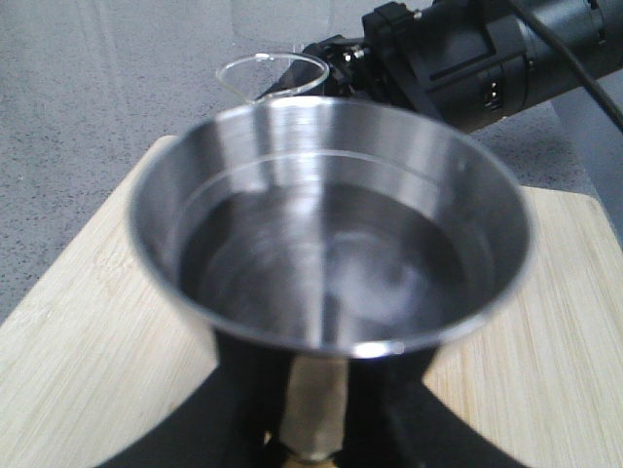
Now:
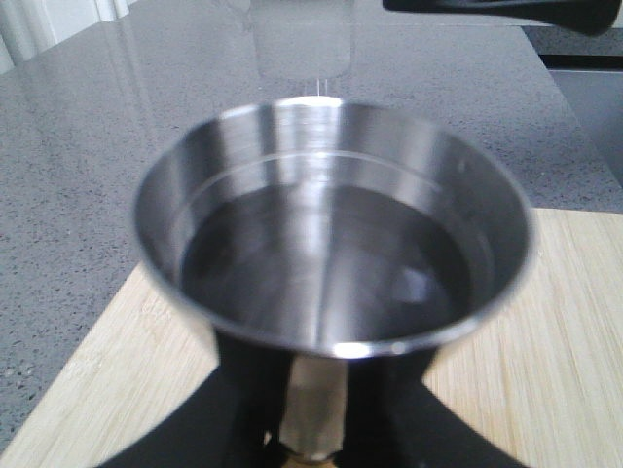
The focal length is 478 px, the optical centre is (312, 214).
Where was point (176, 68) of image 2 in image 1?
[146, 16]
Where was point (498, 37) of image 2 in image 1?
hidden
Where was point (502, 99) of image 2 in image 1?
hidden
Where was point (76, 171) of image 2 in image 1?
[31, 114]
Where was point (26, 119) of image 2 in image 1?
out of view
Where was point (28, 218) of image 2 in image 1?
out of view
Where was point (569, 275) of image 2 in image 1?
hidden
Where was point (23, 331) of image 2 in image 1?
out of view
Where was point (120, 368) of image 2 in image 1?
[70, 319]
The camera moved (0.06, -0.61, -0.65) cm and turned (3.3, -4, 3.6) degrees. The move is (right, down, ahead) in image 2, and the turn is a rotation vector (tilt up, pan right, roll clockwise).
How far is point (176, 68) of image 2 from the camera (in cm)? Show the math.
Match in image 1: (146, 16)
Lens distortion: small
With the camera's turn undone = (146, 16) rotated by (-3.3, 4, -3.6) degrees = (175, 61)
Parallax in y = 61 - 68 = -7 px, too small to triangulate
Depth by eye ≈ 57.1 cm
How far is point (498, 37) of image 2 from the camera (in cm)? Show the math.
Match in image 1: hidden, so can't triangulate
Depth by eye ≈ 62.3 cm
